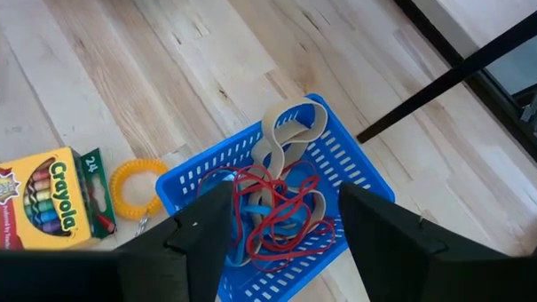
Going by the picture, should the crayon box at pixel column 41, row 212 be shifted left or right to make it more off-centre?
Left.

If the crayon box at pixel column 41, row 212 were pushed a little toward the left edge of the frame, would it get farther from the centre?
Yes.

